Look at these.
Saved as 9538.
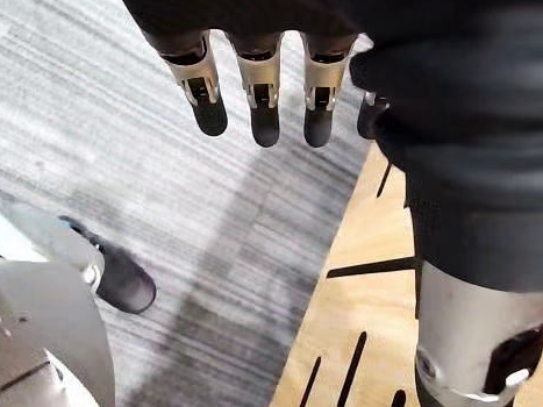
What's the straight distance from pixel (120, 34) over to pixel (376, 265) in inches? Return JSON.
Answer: {"answer_in": 23.5}
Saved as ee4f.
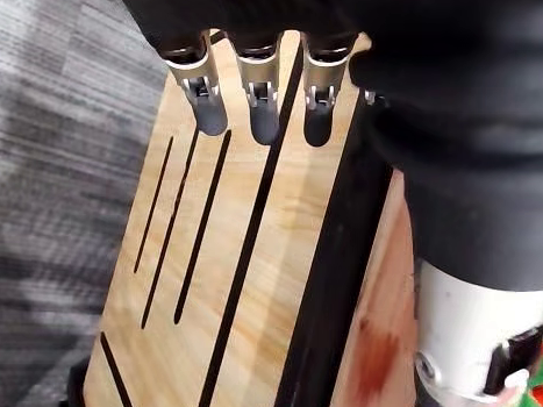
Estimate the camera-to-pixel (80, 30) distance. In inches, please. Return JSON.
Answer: {"answer_in": 23.4}
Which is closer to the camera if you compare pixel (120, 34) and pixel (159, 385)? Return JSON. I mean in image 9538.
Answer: {"answer": "pixel (159, 385)"}
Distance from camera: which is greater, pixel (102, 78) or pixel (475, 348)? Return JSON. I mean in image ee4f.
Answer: {"answer": "pixel (102, 78)"}
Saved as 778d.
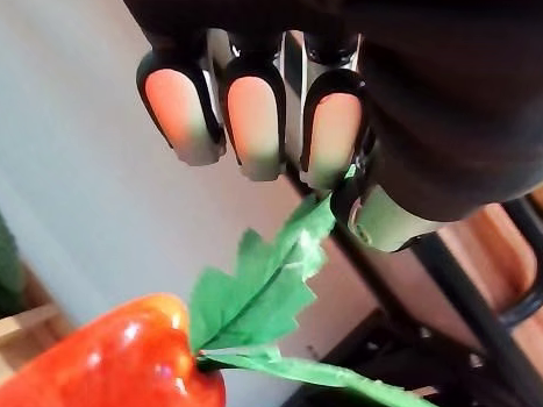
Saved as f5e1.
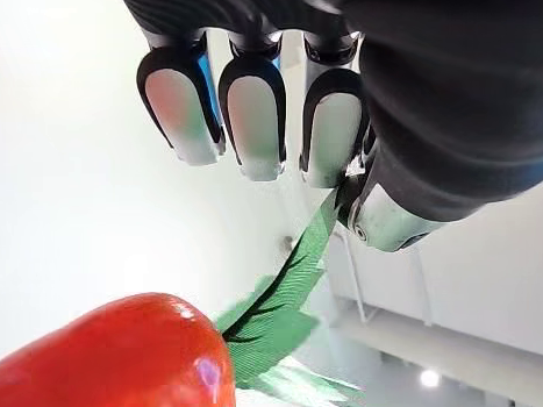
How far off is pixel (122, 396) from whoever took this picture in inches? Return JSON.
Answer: {"answer_in": 3.2}
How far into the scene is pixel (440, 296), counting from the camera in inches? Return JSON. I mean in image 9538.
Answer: {"answer_in": 2.7}
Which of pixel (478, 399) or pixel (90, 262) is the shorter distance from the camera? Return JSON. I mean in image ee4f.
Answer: {"answer": "pixel (478, 399)"}
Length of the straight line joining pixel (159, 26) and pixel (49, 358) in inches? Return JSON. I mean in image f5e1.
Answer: {"answer_in": 3.4}
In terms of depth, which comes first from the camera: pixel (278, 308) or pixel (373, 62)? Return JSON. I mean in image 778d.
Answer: {"answer": "pixel (373, 62)"}
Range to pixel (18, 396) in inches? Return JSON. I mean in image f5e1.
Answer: {"answer_in": 3.1}
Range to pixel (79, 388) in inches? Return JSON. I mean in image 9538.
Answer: {"answer_in": 7.5}
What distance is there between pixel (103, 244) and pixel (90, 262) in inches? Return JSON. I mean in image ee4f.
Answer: {"answer_in": 1.4}
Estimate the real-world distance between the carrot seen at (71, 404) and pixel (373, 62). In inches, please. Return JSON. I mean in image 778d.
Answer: {"answer_in": 5.1}
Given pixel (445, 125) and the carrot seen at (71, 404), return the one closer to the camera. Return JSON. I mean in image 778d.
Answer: {"answer": "pixel (445, 125)"}
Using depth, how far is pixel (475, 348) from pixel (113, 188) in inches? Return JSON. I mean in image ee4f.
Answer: {"answer_in": 25.5}
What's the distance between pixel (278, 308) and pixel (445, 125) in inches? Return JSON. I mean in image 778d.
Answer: {"answer_in": 3.2}
